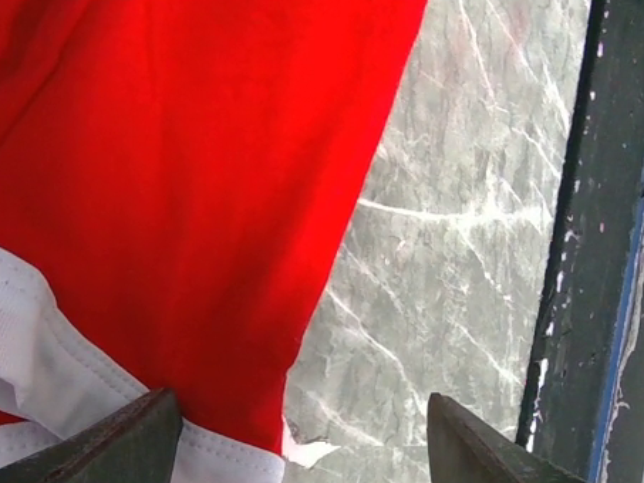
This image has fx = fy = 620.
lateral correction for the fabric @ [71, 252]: left
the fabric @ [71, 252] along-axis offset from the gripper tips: 0.010 m
